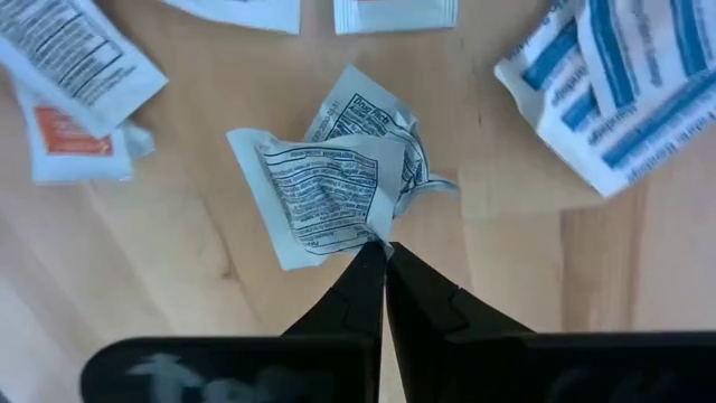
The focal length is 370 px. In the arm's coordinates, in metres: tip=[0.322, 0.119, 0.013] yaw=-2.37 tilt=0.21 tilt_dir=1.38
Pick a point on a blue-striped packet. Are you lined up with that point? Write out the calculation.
Blue-striped packet: at (647, 38)
Where the gripper would land: (396, 228)
Offset right in the image ≈ 0.059 m
Offset up in the image ≈ 0.062 m
Image right, in the arm's axes = (cos(yaw), sin(yaw)) = (cos(-2.37), sin(-2.37)) = (-0.717, -0.697)
Image up, in the arm's axes = (-sin(yaw), cos(yaw)) = (0.697, -0.717)
Move = offset right · image right + offset up · image up = 0.059 · (-0.717, -0.697) + 0.062 · (0.697, -0.717) = (0.001, -0.086) m
Target = tip + move = (0.322, 0.119) + (0.001, -0.086) = (0.323, 0.033) m
Distance to move = √(0.001² + (-0.086)²) = 0.086 m
Lined up (within 0.02 m)? 0.086 ≥ 0.02, so no
